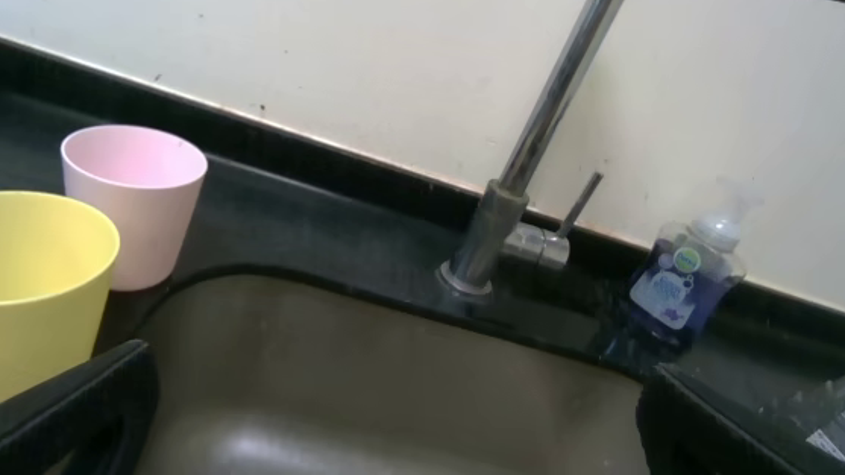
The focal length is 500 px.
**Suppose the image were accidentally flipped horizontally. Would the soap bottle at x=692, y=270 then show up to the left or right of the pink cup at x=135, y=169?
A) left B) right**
A

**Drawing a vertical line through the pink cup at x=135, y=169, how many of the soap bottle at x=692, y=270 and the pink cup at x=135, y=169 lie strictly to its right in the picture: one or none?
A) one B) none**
A

